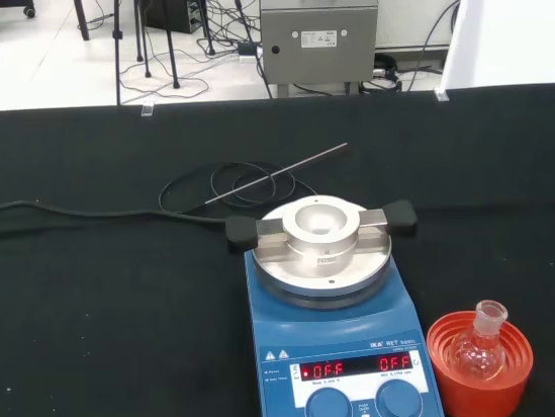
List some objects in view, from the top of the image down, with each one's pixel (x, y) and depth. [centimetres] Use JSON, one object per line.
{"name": "gray metal box", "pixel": [305, 42], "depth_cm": 226.4}
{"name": "clear glass flask", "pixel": [477, 352], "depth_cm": 56.5}

